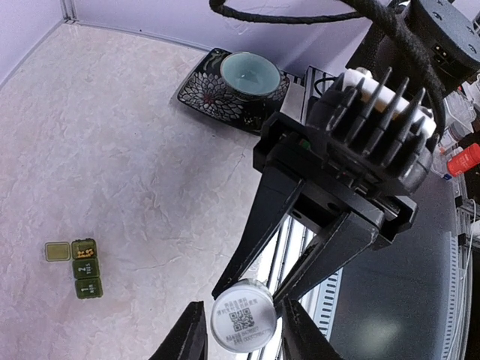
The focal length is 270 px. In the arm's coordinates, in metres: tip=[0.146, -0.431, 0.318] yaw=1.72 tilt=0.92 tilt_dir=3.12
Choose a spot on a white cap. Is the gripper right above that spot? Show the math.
White cap: at (244, 315)
Spot straight below the gripper: (243, 311)
Offset right in the picture ~ 0.000 m
Offset up in the picture ~ -0.001 m
Picture right, in the arm's axes = (cos(yaw), sin(yaw)) = (cos(1.72), sin(1.72)) = (-0.149, 0.989)
Picture up, in the arm's axes = (-sin(yaw), cos(yaw)) = (-0.989, -0.149)
Move = offset right * picture right + offset up * picture up = 0.000 * (-0.149, 0.989) + (-0.001) * (-0.989, -0.149) = (0.001, 0.000) m
Target = tip + move = (0.146, -0.431) + (0.001, 0.000) = (0.147, -0.431) m
Distance to move = sqrt(0.001**2 + 0.000**2) = 0.001 m
Lined up (within 0.02 m)? 0.001 < 0.02, so yes
